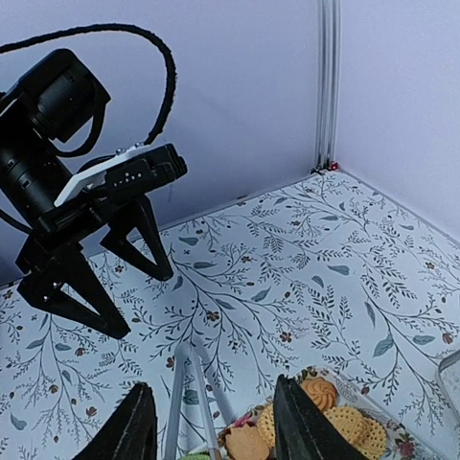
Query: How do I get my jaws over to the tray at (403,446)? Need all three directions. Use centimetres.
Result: Move 17.6 cm right, 18.4 cm down and 4.7 cm forward.
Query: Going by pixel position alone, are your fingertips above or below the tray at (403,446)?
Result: The fingertips appear above the tray at (403,446) in the frame.
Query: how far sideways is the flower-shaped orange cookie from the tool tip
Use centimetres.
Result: 10.3 cm right, approximately.
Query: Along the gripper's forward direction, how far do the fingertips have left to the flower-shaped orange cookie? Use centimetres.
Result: That'd be 11.6 cm.
